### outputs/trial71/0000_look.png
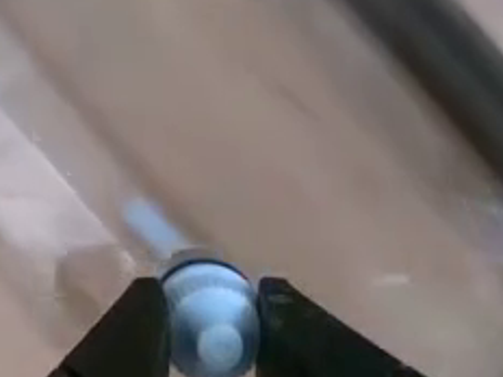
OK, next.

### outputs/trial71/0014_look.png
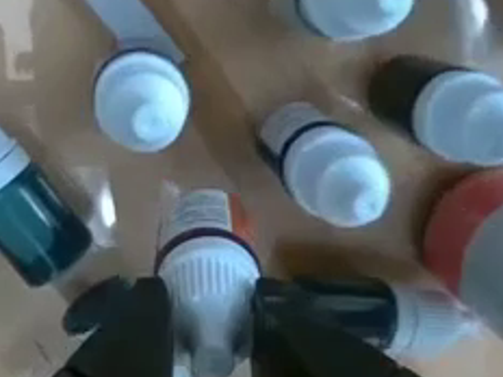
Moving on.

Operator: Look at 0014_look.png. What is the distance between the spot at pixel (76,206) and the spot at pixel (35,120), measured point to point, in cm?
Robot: 2.4 cm
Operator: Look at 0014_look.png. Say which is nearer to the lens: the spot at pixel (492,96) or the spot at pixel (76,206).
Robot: The spot at pixel (492,96)
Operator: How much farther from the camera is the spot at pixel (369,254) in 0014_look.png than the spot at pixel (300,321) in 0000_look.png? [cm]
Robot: 10.1 cm
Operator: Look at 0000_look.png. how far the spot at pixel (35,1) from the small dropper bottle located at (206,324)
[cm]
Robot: 16.9 cm
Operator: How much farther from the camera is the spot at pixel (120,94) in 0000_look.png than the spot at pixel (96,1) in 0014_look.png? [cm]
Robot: 7.6 cm
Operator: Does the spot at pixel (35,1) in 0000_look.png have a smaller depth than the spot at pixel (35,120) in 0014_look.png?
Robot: No
